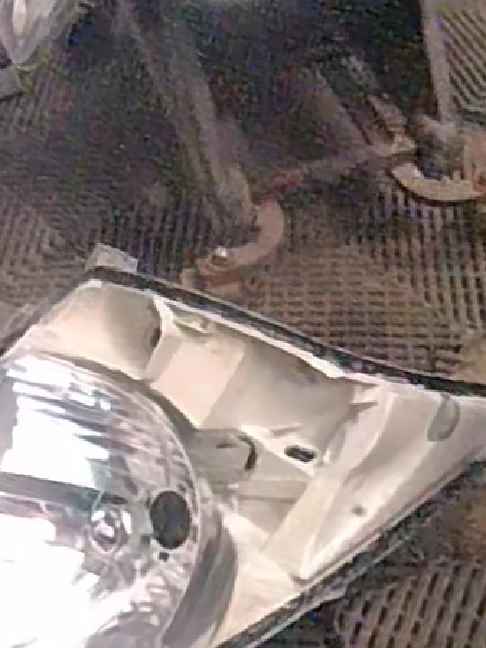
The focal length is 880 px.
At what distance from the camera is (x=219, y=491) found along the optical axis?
0.643m

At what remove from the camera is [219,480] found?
644 mm

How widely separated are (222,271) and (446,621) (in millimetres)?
335

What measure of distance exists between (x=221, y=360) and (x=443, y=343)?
292 mm

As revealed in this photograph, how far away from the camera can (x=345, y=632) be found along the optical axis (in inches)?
25.62

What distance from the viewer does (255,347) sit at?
2.048 ft

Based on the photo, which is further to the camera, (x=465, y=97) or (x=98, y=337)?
(x=465, y=97)

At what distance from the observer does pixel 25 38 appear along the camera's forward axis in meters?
0.749

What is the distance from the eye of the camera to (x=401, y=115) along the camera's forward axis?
2.710 feet

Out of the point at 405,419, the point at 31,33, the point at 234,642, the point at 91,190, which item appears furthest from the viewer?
the point at 91,190

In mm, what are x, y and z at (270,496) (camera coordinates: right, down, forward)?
(20, 122, 634)

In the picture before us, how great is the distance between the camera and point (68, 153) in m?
0.935

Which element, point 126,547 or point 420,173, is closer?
point 126,547

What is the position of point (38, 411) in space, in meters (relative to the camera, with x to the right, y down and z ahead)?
(-0.146, 0.062, 0.634)

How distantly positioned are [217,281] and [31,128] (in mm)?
301

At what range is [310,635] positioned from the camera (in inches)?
25.98

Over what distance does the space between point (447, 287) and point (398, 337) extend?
78 mm

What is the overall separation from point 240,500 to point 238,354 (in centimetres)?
10.8

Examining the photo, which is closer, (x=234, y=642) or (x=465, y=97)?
(x=234, y=642)

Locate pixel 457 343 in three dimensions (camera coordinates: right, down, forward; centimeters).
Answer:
(20.1, 1.8, 82.8)

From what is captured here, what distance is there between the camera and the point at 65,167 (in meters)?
0.938

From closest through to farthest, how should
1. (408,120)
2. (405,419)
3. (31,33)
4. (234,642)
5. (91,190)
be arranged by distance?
(234,642) < (405,419) < (31,33) < (408,120) < (91,190)

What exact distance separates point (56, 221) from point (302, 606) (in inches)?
21.06
